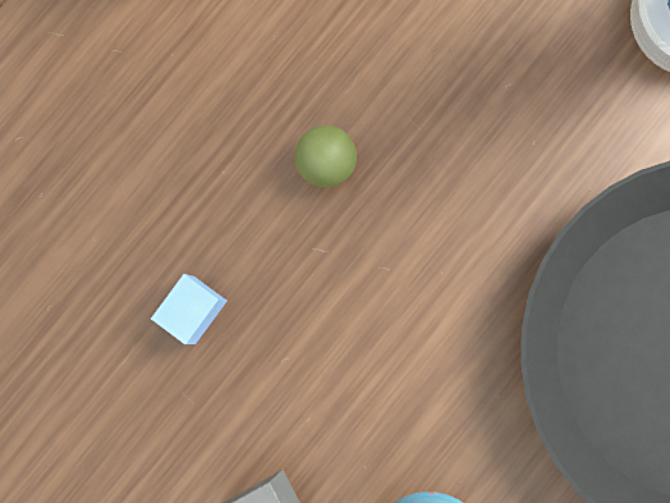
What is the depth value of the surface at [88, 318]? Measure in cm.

67.7 cm

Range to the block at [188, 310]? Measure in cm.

64.3 cm

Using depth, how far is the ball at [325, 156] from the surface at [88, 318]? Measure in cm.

19.2 cm

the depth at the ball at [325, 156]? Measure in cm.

63.2 cm

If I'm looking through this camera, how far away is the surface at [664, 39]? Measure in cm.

62.3 cm

